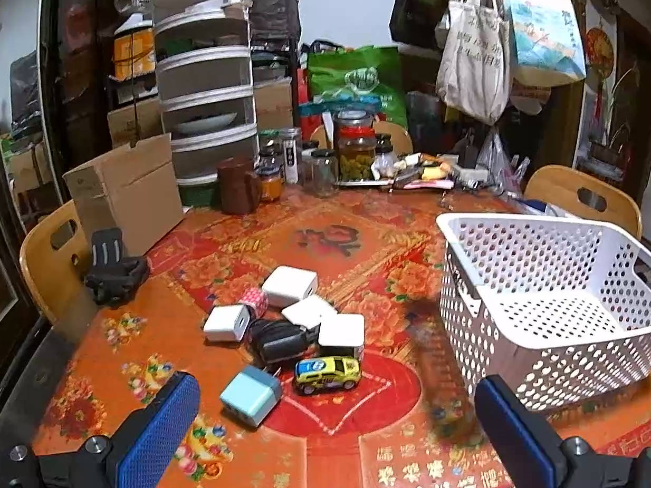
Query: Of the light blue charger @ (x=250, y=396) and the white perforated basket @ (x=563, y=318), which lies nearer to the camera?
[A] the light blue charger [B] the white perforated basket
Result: [A] the light blue charger
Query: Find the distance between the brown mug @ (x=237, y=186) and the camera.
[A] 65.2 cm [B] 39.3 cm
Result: [A] 65.2 cm
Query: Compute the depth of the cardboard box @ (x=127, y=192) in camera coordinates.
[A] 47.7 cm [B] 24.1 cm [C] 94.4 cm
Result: [A] 47.7 cm
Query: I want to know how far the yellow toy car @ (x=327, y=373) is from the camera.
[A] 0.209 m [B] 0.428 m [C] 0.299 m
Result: [C] 0.299 m
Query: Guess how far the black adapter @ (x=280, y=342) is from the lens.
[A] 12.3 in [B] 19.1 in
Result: [A] 12.3 in
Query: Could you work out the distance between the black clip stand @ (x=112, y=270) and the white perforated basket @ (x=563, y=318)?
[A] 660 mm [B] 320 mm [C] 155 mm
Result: [A] 660 mm
